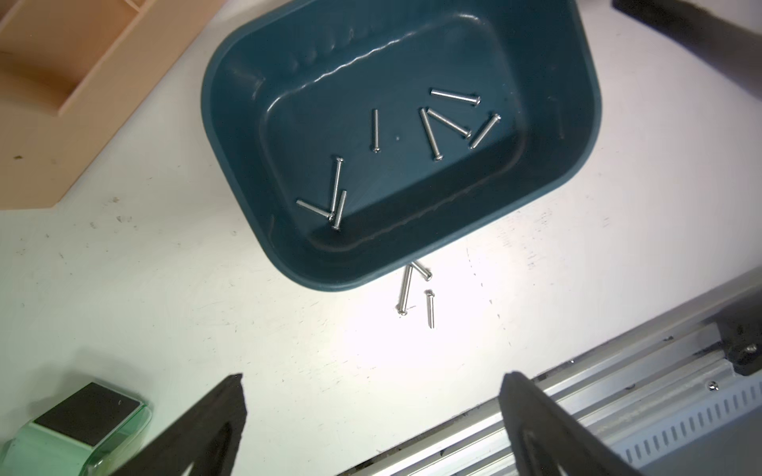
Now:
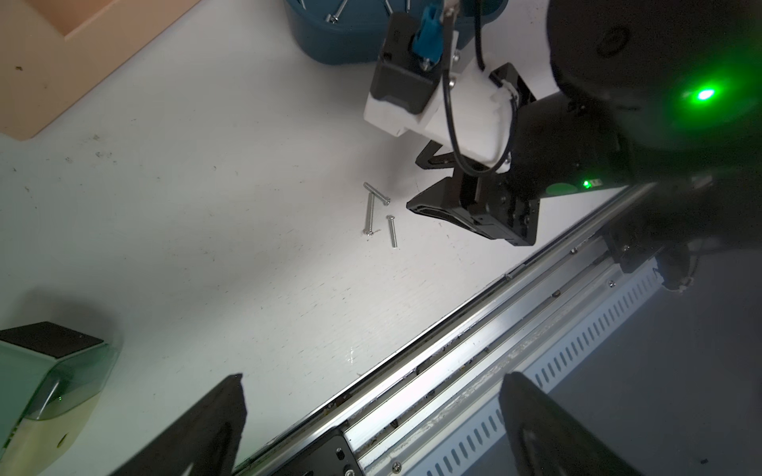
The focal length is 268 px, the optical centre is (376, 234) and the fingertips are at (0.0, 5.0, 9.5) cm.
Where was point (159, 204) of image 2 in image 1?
[180, 273]
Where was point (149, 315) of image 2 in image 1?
[178, 380]
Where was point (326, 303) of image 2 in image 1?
[349, 381]
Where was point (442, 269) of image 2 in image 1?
[486, 353]
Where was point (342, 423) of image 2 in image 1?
out of view
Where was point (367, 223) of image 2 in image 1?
[401, 299]
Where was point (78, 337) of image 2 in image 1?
[117, 404]
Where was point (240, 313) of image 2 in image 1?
[261, 384]
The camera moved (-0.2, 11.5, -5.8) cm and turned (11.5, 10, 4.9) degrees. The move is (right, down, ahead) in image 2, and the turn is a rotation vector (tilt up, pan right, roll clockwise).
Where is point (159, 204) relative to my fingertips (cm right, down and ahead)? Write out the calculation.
In image 1: (180, 273)
Lens distortion: small
Corrected for the turn = (180, 273) rotated by (-11.5, -10, -4.9) degrees = (87, 366)
Disparity in y = 366 - 204 = 162 px
Pixels from centre = 366 - 234 = 132 px
Depth = (focal length * move down - pixels from centre * move ahead) / disparity = (268 * 11.5 - 132 * (-5.8)) / 162 = (3082 - (-765.6)) / 162 = 3847.6 / 162 = 23.8 cm
Right of the camera ≈ -19.4 cm
Down from the camera ≈ -2.5 cm
Offset = (right, down, depth) - fingertips = (-19.4, -2.5, 23.8) - (0.0, 5.0, 9.5) = (-19.4, -7.5, 14.3) cm
Between the fingers? no
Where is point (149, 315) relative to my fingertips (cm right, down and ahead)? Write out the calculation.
In image 1: (178, 380)
Lens distortion: small
Corrected for the turn = (178, 380) rotated by (-11.5, -10, -4.9) degrees = (69, 524)
Disparity in y = 524 - 315 = 209 px
Pixels from centre = 524 - 234 = 290 px
Depth = (focal length * move down - pixels from centre * move ahead) / disparity = (268 * 11.5 - 290 * (-5.8)) / 209 = (3082 - (-1682)) / 209 = 4764 / 209 = 22.8 cm
Right of the camera ≈ -19.4 cm
Down from the camera ≈ 6.5 cm
Offset = (right, down, depth) - fingertips = (-19.4, 6.5, 22.8) - (0.0, 5.0, 9.5) = (-19.4, 1.5, 13.3) cm
Between the fingers? no
